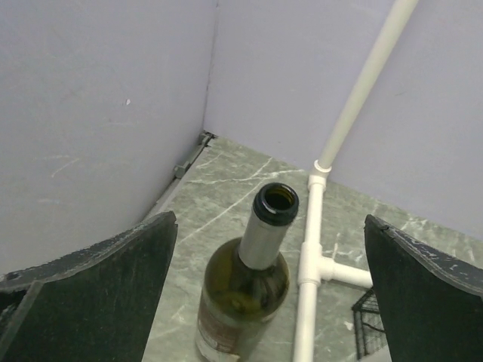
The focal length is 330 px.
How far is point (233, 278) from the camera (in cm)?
25.2
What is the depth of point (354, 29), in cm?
46.4
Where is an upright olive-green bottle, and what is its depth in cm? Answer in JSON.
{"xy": [247, 279], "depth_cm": 25.0}
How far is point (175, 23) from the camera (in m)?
0.390
